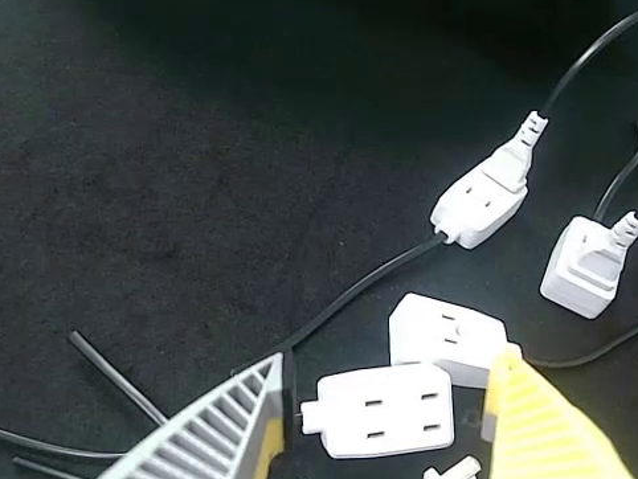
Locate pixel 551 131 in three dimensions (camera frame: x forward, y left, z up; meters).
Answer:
(0.373, -0.143, 0.066)

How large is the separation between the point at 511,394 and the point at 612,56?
380 mm

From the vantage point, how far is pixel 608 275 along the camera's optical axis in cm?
28.1

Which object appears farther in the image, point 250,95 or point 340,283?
point 250,95

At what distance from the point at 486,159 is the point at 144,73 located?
19.6cm

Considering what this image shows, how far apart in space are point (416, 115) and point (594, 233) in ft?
0.411

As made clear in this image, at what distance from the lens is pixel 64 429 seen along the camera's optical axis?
0.727ft

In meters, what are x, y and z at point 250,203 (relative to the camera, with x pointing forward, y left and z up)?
(0.301, 0.034, 0.018)

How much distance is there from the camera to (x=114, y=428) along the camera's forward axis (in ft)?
0.736

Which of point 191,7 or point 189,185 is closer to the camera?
point 189,185

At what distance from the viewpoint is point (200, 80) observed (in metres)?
0.351

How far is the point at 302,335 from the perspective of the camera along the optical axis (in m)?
0.257

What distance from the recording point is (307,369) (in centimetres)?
25.0

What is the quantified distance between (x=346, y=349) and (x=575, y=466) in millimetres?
170

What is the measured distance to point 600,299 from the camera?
11.02 inches

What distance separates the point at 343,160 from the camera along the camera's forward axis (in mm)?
330

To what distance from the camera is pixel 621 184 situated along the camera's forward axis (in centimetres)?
35.3

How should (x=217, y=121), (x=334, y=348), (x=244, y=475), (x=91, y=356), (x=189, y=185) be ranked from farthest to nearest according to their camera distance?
(x=217, y=121) > (x=189, y=185) > (x=334, y=348) > (x=91, y=356) > (x=244, y=475)

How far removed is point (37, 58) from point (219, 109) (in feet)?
0.340

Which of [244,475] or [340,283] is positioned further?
[340,283]

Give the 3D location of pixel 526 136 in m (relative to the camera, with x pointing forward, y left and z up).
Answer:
(0.314, -0.107, 0.053)

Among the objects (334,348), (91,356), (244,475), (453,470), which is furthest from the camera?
(334,348)

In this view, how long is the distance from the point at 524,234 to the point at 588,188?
6.1cm
